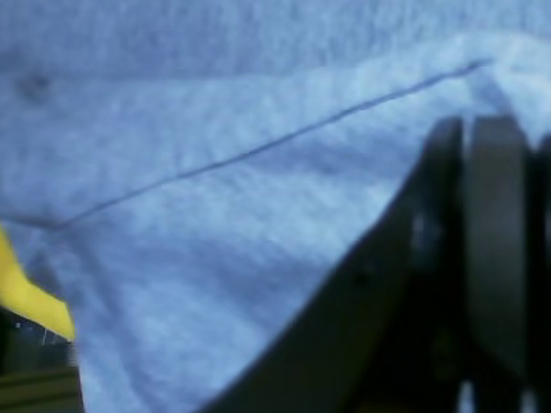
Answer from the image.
### Depth estimate for the surface at column 144, row 22, please. (in meters) Answer in JSON.
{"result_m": 0.297}

### Which one's nearer, the surface at column 14, row 36 or the surface at column 493, row 261? Answer in JSON.
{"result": "surface at column 493, row 261"}

### does the surface at column 313, row 44 sit closer to the lens than the surface at column 97, row 80 does
Answer in JSON.
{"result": true}

### Please estimate how far the surface at column 310, row 336 lies from the surface at column 493, row 261. (in meters) Answer in JSON.
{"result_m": 0.026}

### How much distance separates the camera from the surface at column 310, row 336 in meters? Answer in JSON.
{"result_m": 0.078}

### Estimate the distance that separates the surface at column 313, row 44 and the surface at column 97, row 80. (in meters) Answer in JSON.
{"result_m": 0.088}

### Does the gap between the lens and the surface at column 354, row 352 exceed 0.1m? Answer in JSON.
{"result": false}

